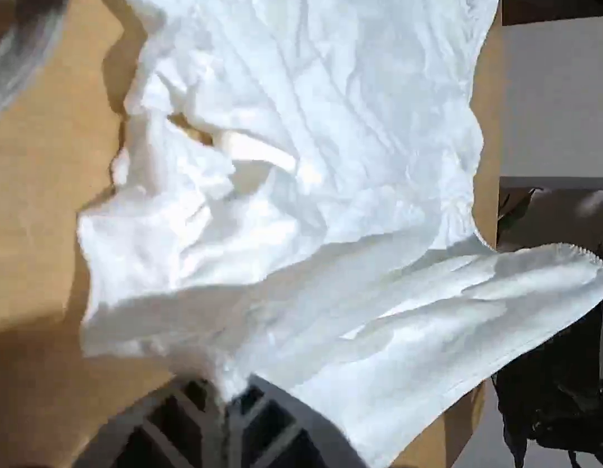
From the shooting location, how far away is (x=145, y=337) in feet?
0.406

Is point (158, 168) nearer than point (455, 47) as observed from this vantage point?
Yes

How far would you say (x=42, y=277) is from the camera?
114 millimetres

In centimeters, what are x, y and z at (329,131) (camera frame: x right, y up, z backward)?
(1.1, 3.9, -20.7)

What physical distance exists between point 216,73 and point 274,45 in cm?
3.1

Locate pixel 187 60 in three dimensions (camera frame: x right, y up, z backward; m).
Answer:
(-0.028, 0.044, -0.133)

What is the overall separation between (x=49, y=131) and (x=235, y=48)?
0.059 m

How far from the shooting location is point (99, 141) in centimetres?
12.5

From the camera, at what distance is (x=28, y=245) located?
110 mm

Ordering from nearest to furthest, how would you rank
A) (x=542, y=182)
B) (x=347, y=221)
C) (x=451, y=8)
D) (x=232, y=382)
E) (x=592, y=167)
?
(x=232, y=382) < (x=347, y=221) < (x=451, y=8) < (x=592, y=167) < (x=542, y=182)

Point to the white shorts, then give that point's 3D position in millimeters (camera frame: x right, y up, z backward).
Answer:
(339, 105), at (15, 50, -211)

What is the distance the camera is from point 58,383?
119mm

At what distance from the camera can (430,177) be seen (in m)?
0.328

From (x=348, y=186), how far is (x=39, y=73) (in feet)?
0.442

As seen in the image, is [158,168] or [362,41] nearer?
[158,168]

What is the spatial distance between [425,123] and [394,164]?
0.207 ft

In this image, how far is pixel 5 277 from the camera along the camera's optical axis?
4.17 inches

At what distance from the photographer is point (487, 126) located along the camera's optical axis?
49.6cm
